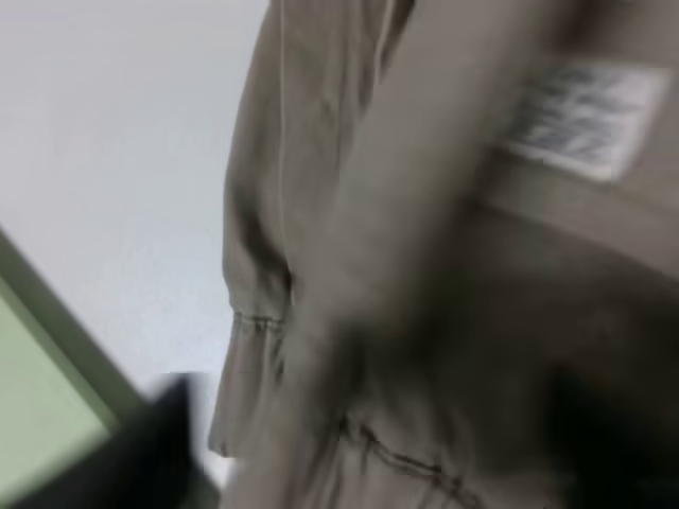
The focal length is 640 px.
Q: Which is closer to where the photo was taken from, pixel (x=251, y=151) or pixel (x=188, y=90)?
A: pixel (x=251, y=151)
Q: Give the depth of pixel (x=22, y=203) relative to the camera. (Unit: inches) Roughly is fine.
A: 10
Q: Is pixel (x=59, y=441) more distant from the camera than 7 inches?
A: Yep
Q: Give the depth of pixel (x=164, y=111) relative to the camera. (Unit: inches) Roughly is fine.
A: 10
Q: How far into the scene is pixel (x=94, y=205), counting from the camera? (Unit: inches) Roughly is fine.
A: 10
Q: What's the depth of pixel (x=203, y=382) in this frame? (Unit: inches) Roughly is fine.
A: 9
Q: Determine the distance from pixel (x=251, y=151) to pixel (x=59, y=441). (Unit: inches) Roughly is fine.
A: 5
